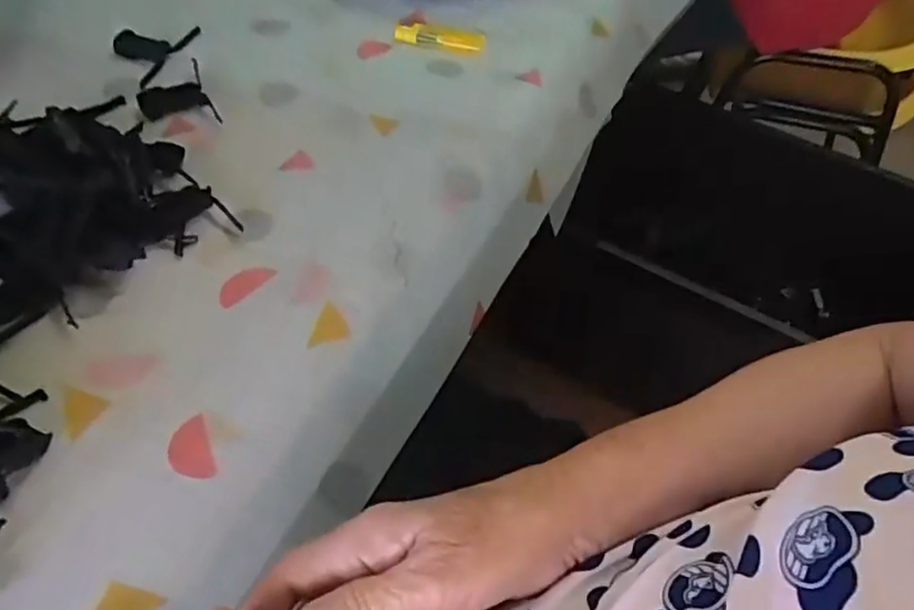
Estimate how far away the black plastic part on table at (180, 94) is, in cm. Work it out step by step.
Edges: (138, 107), (215, 107)
Actual span ~ 6.0 cm
Span in the image = 215 - 138 = 77 px
Focal length ~ 660 px
Distance = focal length * actual span / span in the image = 660 * 6.0 / 77 = 51.4 cm
